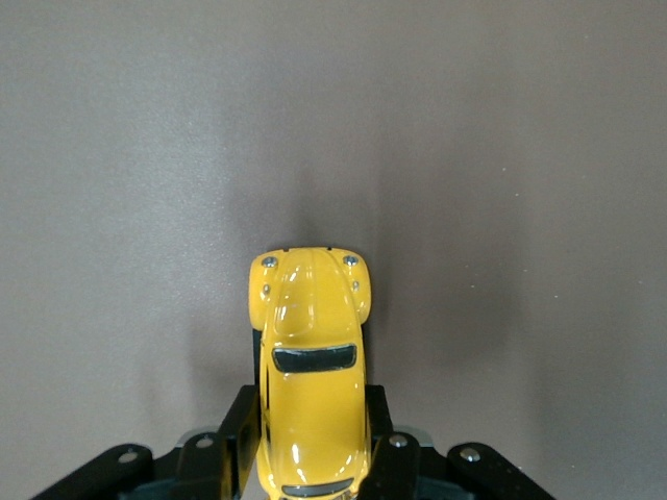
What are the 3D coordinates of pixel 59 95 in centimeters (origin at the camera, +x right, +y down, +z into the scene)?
(-11.2, -6.5, 16.2)

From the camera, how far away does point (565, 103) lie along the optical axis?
7.31 inches

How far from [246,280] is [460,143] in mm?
113

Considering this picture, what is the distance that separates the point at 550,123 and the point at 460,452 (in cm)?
15.3

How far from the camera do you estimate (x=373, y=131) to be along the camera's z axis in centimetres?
17.7

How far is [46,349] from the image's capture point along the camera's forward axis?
168 mm

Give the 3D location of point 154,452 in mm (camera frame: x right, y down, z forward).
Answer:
(-80, 87, 175)

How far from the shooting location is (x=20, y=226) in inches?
6.44

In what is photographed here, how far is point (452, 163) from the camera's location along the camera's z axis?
0.182m

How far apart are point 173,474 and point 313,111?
14.2 centimetres

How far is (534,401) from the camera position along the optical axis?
0.193 meters

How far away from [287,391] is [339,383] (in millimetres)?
18

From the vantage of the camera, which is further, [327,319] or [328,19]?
[328,19]

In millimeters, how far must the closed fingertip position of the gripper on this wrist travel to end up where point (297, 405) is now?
26

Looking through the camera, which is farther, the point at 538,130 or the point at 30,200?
the point at 538,130

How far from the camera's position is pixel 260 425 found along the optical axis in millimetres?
152

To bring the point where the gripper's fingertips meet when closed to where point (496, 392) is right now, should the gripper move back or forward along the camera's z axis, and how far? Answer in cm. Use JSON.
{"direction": "forward", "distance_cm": 2.6}

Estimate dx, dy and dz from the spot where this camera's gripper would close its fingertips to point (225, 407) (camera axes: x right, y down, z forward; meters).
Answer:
(-0.039, 0.005, 0.013)

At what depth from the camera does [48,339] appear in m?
0.167

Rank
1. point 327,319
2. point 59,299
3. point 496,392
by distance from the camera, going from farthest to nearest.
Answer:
point 496,392, point 59,299, point 327,319

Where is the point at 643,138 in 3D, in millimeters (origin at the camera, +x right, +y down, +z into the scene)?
(146, -56, 191)

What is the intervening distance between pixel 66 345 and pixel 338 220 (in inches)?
4.98

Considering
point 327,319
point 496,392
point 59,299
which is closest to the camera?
point 327,319

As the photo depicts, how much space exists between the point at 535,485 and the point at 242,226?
0.444 ft

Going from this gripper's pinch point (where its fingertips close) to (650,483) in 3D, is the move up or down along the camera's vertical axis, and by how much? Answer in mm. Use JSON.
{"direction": "down", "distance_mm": 53}

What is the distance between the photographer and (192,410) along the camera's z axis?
0.176m
